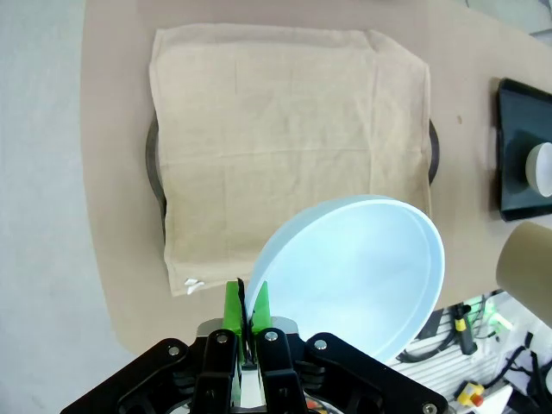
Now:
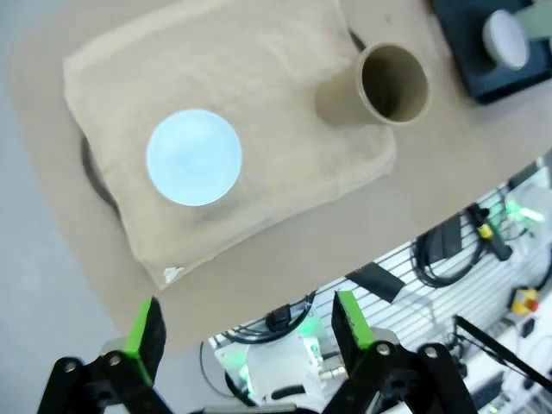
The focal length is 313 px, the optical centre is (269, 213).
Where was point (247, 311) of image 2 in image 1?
hidden
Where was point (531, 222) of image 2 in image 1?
[501, 328]
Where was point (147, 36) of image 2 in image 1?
[253, 47]
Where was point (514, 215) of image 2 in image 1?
[488, 317]
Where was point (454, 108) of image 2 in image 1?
[481, 216]
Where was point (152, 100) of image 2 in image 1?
[235, 113]
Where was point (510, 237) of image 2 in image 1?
[478, 335]
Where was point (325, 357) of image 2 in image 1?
hidden
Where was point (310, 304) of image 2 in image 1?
hidden
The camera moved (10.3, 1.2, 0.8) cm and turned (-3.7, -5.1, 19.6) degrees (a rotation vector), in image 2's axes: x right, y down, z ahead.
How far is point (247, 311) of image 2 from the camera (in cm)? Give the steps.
In image 1: hidden, so can't triangulate
Estimated depth ≈ 47.2 cm
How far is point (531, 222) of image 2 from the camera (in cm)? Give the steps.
In image 1: (501, 328)
Lens distortion: too large to triangulate
Estimated depth ≈ 63.7 cm
